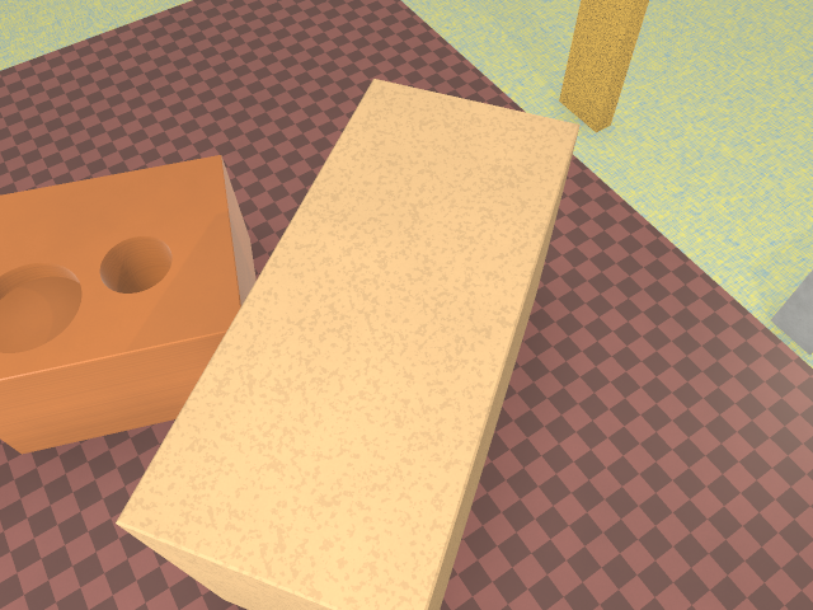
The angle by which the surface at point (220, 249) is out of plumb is 90 degrees.
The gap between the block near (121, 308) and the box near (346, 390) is 0.022 metres.
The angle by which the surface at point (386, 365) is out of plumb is 90 degrees.
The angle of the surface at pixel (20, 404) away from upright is 0 degrees.
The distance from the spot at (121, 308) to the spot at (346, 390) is 0.139 metres.
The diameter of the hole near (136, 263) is 0.033 metres.
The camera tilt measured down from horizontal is 57 degrees.
